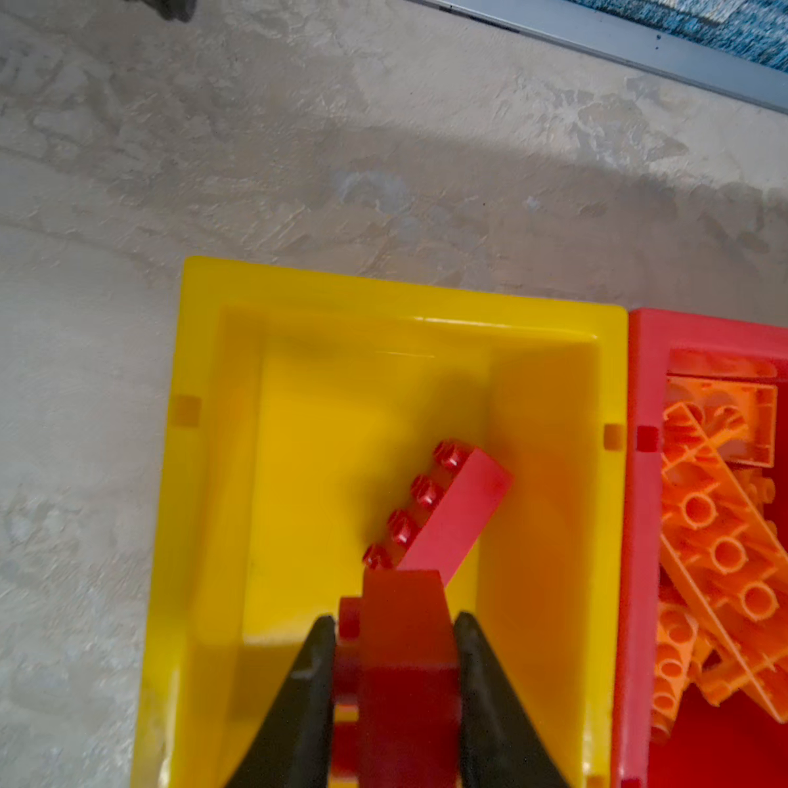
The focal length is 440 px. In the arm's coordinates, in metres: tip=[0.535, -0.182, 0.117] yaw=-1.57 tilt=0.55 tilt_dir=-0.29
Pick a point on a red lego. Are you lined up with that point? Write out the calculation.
Red lego: pixel (459, 490)
Spot straight below the gripper: (389, 635)
Gap right in the picture ≈ 0.036 m
Gap up in the picture ≈ 0.017 m
Picture right, in the arm's axes = (cos(yaw), sin(yaw)) = (cos(-1.57), sin(-1.57)) = (0.001, -1.000)
Picture up, in the arm's axes = (-sin(yaw), cos(yaw)) = (1.000, 0.001)
Move = gap right * picture right + gap up * picture up = 0.036 * (0.001, -1.000) + 0.017 * (1.000, 0.001) = (0.017, -0.036) m
Target = tip + move = (0.535, -0.182) + (0.017, -0.036) = (0.552, -0.218) m
Distance to move = sqrt(0.017^2 + (-0.036)^2) = 0.040 m
Lined up (within 0.02 m)? 0.040 >= 0.02, so no
